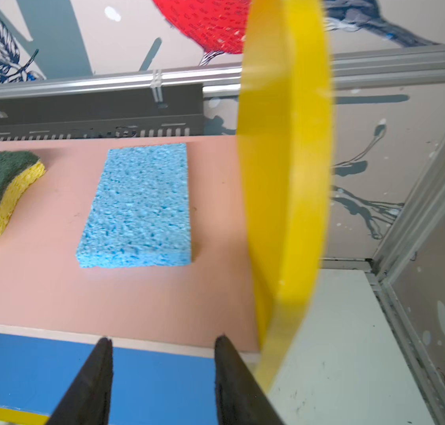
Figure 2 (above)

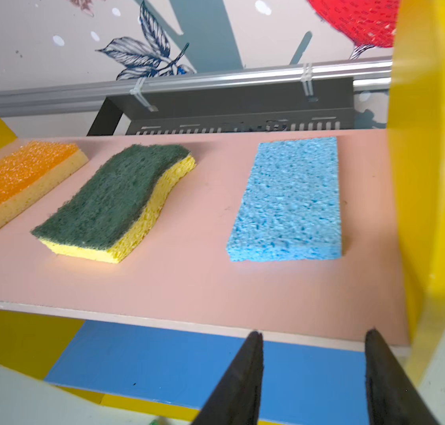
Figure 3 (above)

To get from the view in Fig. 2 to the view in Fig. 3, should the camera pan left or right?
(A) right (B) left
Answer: (B)
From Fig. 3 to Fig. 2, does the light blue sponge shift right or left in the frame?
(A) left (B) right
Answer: (A)
